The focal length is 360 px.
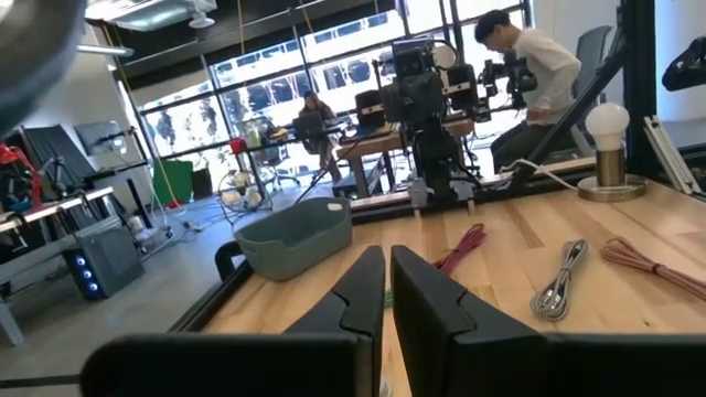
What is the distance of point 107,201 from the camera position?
11.194ft

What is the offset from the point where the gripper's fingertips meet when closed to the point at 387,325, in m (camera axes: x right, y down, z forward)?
(0.028, 0.127, 0.313)

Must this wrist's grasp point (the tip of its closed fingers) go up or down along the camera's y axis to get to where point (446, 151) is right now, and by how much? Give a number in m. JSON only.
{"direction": "up", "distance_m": 0.117}

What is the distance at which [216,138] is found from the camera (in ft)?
15.69

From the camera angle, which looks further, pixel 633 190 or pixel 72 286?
pixel 72 286

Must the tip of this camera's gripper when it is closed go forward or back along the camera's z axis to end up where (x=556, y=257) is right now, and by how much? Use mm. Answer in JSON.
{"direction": "forward", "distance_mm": 362}

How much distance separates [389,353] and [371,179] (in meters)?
1.97

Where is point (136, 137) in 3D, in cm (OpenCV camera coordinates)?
(-235.1, -69.6, 380.3)

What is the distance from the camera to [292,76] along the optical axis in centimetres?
449.8

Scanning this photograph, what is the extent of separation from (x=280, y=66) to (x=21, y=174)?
2.83m

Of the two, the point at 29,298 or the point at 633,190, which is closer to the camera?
the point at 633,190

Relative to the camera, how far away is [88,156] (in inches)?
136.90

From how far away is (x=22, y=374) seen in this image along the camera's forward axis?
7.284 ft

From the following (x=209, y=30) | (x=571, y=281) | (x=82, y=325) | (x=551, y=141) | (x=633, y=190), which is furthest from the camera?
(x=209, y=30)

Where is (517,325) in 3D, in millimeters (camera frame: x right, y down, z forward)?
(28, 21, 60)

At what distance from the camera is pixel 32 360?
2.36 m

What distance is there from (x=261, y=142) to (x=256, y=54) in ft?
4.27

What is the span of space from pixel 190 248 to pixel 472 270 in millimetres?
3853

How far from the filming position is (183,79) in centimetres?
464.5

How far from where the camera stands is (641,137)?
62.6 cm

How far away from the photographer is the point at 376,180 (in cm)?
286.6

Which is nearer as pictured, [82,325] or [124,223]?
[82,325]

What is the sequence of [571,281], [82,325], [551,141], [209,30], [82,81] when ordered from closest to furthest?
1. [571,281]
2. [551,141]
3. [82,325]
4. [82,81]
5. [209,30]

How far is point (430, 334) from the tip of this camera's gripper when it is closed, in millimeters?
42

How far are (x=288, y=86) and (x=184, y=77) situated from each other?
54.85 inches

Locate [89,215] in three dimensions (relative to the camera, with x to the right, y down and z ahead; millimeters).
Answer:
(-2419, 122, 3222)

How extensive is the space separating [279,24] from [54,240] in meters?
3.29
